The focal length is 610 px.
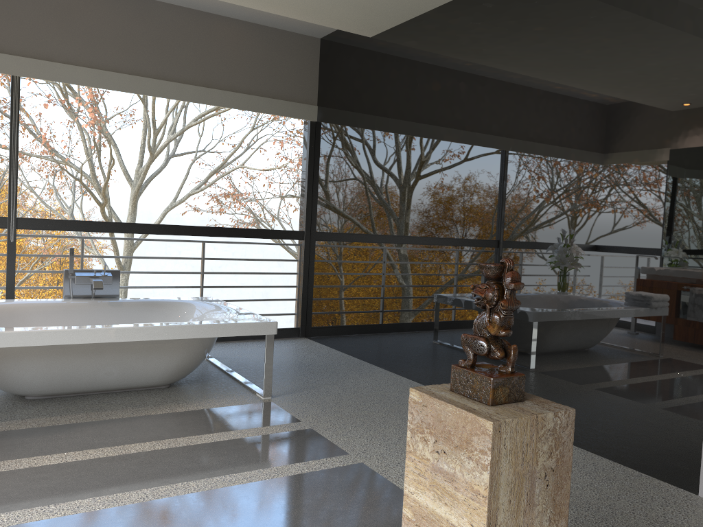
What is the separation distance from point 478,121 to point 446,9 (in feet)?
3.08

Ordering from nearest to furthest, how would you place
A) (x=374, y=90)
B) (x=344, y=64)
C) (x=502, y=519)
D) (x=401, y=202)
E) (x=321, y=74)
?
(x=502, y=519) < (x=401, y=202) < (x=374, y=90) < (x=344, y=64) < (x=321, y=74)

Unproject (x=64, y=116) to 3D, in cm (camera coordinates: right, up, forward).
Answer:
(-311, 152, 660)

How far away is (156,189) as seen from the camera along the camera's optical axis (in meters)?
7.02

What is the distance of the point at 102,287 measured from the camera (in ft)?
14.5

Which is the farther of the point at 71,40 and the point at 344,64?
the point at 344,64

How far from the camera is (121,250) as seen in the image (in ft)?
22.1

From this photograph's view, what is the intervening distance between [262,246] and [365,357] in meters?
3.08

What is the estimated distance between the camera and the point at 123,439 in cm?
310

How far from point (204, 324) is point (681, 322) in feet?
8.47

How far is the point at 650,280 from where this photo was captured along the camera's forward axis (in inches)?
118

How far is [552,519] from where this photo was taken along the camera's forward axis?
1544mm

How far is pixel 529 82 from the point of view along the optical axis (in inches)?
145

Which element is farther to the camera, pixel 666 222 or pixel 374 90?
pixel 374 90

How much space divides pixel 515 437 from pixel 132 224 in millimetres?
4512

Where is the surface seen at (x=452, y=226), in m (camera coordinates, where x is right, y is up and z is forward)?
(0.71, 0.21, 4.26)

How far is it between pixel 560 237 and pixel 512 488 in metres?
2.26

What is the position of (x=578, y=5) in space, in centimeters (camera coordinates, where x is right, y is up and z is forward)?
(126, 140, 339)

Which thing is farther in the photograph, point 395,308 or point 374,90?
point 374,90

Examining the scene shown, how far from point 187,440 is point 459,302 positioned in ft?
6.58

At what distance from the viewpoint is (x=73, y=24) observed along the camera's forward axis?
4912 mm

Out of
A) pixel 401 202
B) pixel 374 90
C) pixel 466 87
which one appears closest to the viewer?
pixel 466 87

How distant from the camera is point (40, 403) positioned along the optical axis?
11.9 ft
